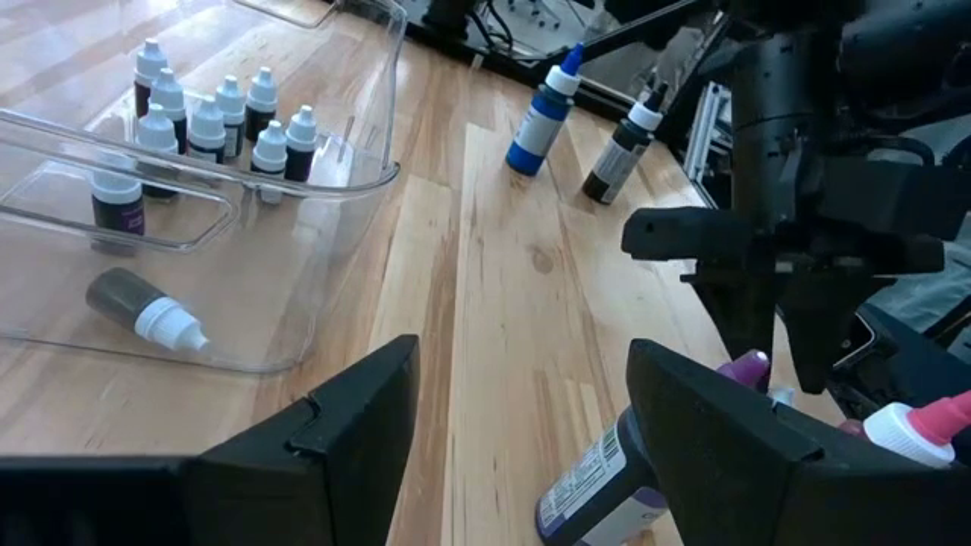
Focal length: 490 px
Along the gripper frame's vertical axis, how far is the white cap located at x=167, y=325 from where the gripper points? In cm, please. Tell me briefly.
The gripper should go 2.7 cm down.
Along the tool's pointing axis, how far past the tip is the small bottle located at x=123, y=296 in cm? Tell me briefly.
8.0 cm or so.
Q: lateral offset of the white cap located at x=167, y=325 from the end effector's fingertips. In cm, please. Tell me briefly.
It's 13.7 cm left.
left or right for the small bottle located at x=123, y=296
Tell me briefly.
Pretty sure it's left.
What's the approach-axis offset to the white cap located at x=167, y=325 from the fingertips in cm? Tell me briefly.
7.6 cm in the pointing direction.
